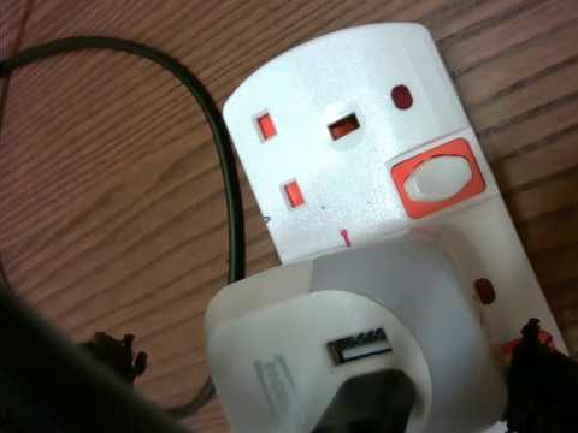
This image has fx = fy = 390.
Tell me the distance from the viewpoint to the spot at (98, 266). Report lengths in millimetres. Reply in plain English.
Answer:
The spot at (98, 266) sits about 198 mm away.
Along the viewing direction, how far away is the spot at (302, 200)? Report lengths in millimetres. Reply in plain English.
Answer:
Looks like 115 mm.
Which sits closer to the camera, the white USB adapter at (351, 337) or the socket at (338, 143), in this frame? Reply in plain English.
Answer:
I'd say the white USB adapter.
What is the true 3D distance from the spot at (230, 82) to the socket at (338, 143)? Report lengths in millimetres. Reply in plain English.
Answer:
They're about 65 mm apart.
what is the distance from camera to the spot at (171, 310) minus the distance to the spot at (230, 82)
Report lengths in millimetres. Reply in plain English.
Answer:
It's 28 mm farther away.
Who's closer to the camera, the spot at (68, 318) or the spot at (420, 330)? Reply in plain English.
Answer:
That's the spot at (420, 330).
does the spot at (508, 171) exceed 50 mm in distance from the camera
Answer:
yep
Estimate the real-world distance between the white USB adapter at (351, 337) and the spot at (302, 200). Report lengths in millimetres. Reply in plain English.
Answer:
Around 48 mm.
